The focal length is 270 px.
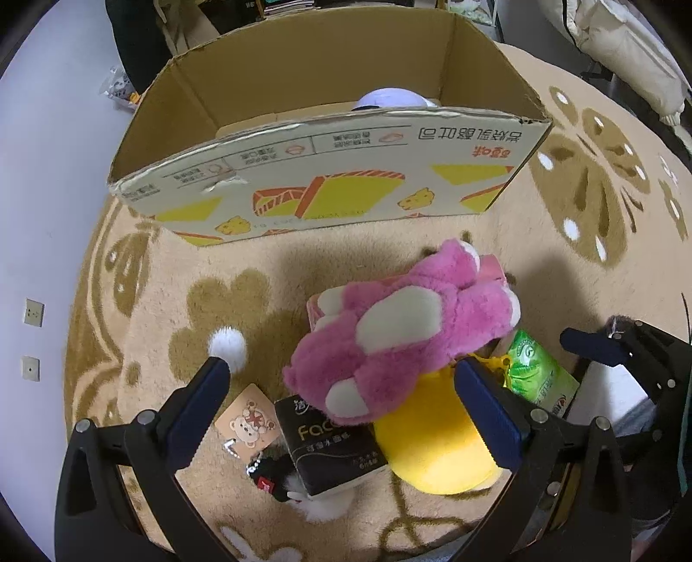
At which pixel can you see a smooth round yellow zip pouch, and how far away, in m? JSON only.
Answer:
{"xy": [432, 441], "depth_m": 0.116}

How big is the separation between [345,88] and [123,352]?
33.8 centimetres

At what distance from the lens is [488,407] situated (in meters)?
0.07

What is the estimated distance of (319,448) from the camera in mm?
123

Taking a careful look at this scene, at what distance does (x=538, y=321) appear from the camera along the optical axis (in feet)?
0.54

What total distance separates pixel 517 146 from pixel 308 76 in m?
0.19

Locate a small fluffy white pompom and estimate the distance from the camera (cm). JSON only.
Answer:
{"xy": [227, 343], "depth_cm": 18.1}

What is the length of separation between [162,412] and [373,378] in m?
0.08

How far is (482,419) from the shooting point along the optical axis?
0.253 ft

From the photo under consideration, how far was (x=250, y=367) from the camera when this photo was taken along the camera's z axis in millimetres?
175

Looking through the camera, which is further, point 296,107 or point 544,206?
point 296,107

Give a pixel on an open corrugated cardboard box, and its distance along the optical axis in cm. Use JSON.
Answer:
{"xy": [328, 177], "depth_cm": 13.5}

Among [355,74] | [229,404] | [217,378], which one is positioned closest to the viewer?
[217,378]

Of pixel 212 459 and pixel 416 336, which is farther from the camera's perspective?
pixel 212 459

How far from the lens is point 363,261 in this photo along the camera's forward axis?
18.9 cm

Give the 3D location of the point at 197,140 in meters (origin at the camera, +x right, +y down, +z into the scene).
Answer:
(-0.134, -0.132, 0.195)

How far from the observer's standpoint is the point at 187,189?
4.74 inches

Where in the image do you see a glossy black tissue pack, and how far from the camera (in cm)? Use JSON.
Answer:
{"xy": [328, 448], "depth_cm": 12.2}

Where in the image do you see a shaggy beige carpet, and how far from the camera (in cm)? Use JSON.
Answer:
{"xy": [541, 242], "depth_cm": 17.7}

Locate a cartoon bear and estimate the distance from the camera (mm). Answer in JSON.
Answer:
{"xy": [248, 422], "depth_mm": 158}

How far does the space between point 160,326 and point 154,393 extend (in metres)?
0.06

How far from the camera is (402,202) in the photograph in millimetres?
170

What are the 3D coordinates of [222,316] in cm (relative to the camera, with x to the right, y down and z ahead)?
(-9.1, 2.6, 18.7)
